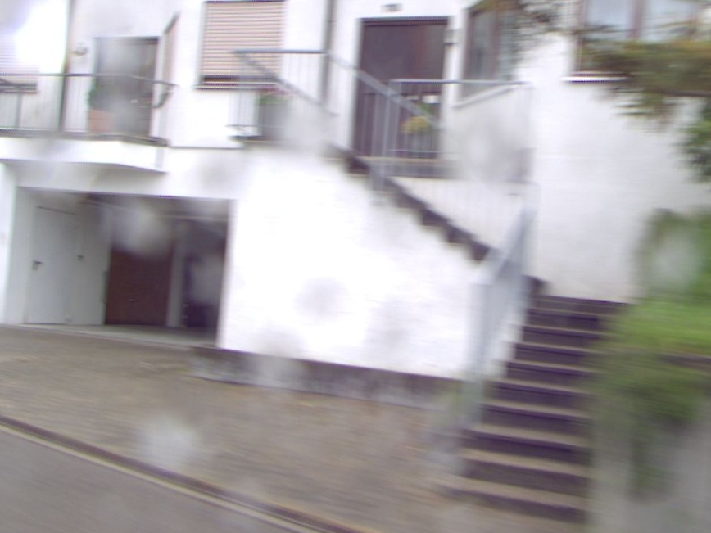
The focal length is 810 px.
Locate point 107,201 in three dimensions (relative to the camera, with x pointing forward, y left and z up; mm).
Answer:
(16345, 4811, 1207)

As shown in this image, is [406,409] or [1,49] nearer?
[406,409]

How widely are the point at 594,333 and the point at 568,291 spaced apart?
1715mm

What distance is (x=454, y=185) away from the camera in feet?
31.9

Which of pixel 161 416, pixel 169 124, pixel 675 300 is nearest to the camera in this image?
pixel 675 300

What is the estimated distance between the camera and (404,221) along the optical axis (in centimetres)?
888

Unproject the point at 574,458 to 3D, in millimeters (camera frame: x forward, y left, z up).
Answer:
(5800, -1621, -1366)

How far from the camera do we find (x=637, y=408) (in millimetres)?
3923

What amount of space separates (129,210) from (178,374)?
8006mm

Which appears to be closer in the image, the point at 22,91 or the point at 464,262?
the point at 464,262

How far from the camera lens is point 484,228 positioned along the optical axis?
9564 mm

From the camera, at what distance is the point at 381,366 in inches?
347

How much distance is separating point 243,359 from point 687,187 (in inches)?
205

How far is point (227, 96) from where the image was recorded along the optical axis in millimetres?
12851

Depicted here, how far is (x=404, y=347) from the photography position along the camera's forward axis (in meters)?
8.76

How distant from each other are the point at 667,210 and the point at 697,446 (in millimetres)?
5527

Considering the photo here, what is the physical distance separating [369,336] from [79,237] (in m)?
8.72

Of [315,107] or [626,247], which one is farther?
[315,107]

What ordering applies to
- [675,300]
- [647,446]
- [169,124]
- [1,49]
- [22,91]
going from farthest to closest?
[1,49]
[22,91]
[169,124]
[675,300]
[647,446]

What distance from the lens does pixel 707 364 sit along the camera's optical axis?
3.82 meters

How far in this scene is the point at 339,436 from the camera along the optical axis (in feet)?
22.3

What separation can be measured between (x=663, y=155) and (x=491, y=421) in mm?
4207

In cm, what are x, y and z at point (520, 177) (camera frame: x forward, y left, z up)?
(946, -196, 101)
